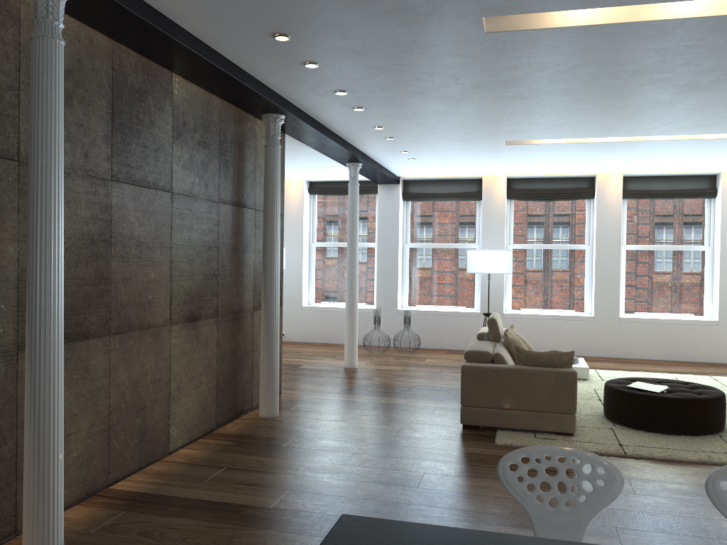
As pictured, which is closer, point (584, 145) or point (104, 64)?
point (104, 64)

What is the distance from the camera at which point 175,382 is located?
4.88 m

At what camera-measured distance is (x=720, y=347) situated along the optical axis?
987 centimetres

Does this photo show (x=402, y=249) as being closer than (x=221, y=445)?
No

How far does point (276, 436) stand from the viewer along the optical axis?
5.39m

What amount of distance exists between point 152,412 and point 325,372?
162 inches

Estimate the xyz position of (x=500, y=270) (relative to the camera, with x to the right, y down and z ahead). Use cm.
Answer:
(207, -3, 954)

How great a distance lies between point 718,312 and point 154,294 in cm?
886

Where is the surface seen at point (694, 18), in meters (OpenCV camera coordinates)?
(1.99, -1.53, 3.78)

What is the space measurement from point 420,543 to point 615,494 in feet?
2.78

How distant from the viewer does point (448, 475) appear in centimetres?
447

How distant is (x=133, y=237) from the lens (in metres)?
4.31

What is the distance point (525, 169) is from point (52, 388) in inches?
320

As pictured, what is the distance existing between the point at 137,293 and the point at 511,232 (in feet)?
25.8

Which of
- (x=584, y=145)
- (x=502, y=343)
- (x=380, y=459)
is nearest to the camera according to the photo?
(x=380, y=459)

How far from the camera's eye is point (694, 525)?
3.66 meters

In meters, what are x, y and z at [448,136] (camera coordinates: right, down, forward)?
(1.00, -1.60, 7.41)

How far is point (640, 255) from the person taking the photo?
10.5 m

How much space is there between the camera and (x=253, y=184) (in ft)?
20.3

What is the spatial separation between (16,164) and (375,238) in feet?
28.0

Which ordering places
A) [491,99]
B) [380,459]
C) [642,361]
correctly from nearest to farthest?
[380,459] → [491,99] → [642,361]

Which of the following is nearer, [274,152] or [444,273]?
[274,152]

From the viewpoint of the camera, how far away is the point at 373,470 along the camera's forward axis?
179 inches
